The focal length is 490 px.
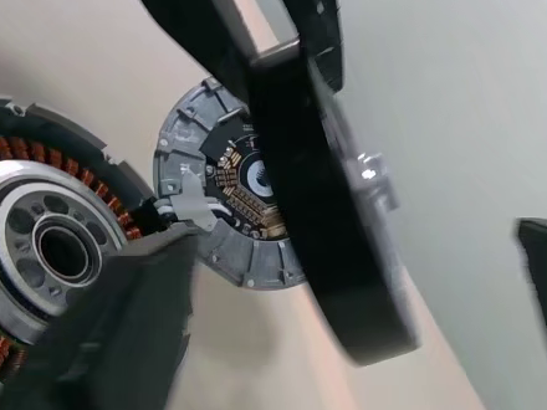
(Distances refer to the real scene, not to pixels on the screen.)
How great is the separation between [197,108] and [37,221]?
0.075 m

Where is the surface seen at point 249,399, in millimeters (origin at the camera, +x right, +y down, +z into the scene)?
(-11, 89, 228)

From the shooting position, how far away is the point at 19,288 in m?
0.130

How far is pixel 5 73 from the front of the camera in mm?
206

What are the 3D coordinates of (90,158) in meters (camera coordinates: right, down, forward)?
(-0.066, -0.017, 0.181)

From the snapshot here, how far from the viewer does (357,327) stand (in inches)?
3.88

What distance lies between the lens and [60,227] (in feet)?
0.498

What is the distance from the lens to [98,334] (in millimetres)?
64

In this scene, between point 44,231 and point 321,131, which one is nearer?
point 321,131

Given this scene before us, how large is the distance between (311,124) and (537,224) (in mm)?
52

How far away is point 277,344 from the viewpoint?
278 mm

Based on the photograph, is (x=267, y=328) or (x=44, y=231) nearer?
(x=44, y=231)

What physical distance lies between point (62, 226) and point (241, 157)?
0.240ft

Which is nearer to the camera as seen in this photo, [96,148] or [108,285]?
[108,285]

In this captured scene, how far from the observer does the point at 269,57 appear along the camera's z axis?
0.101 meters

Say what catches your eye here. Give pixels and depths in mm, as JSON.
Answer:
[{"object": "spoked rotor", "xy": [326, 200], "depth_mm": 94}]

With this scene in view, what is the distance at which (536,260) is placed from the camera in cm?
9.6

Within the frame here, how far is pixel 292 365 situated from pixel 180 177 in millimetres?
144
